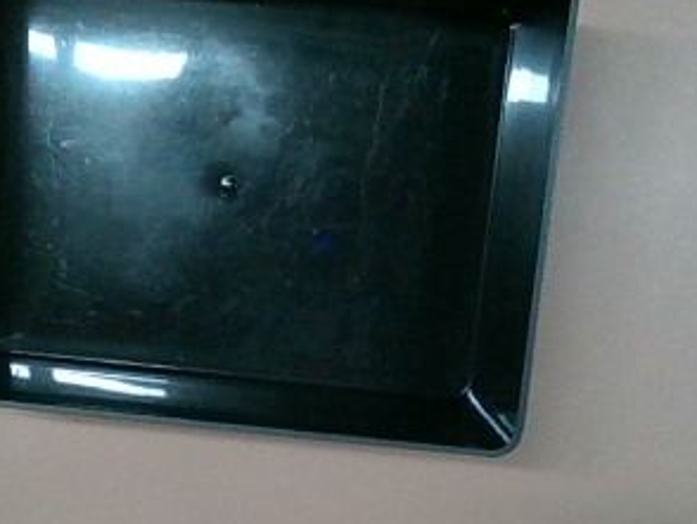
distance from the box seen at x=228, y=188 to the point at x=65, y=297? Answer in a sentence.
The box seen at x=228, y=188 and the point at x=65, y=297 sit about 118 mm from each other.
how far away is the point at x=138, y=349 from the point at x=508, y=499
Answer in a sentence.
The straight-line distance between the point at x=508, y=499 and the point at x=138, y=349 is 238 mm.
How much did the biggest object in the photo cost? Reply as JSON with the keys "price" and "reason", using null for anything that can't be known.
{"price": null, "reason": "The photo doesn't show what it cost."}
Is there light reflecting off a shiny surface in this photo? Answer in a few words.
Yes, there are bright reflections.
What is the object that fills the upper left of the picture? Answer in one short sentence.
It is a shallow black tray with raised sides.
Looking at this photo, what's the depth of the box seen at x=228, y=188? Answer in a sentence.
The box seen at x=228, y=188 lies at roughly 537 mm from the camera.
